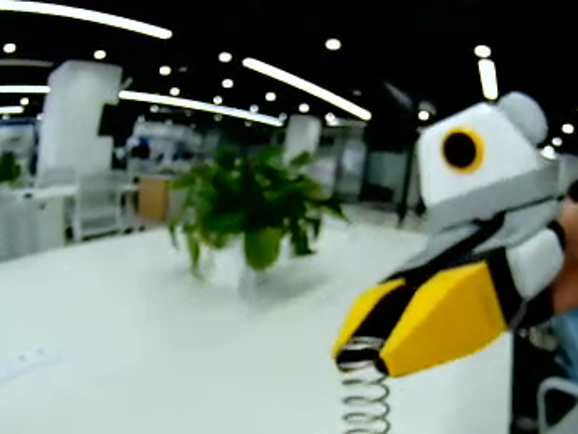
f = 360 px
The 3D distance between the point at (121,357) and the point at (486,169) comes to 19.3 inches.
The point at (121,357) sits 17.4 inches from the camera.
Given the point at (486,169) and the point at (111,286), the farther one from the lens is the point at (111,286).
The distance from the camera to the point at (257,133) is 260.0 inches.
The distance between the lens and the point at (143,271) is 32.1 inches.
